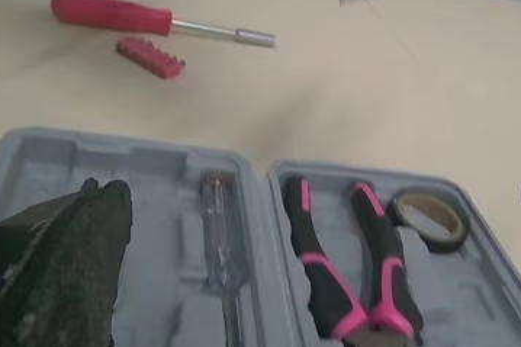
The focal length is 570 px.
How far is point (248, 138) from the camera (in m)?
0.340
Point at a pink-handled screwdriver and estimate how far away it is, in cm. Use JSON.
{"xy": [74, 7], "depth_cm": 40.3}
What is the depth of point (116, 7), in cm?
41.5
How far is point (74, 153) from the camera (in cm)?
26.9
